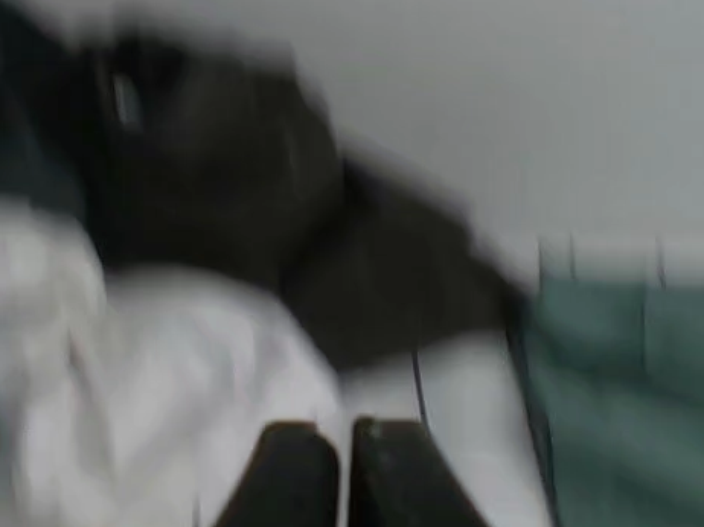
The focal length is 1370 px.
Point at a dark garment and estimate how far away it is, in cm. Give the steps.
Position in the image: (188, 124)
Edge pixels: (36, 91), (511, 305)
Span in the image = √((511 − 36)² + (305 − 91)²) = 521 px
Physical span ≈ 25.3 cm
Distance from the camera = focal length × physical span / span in the image = 1370 × 25.3 / 521 = 66.5 cm
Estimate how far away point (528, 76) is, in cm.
72.5
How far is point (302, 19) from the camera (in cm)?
69.5
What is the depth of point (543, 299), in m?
0.73
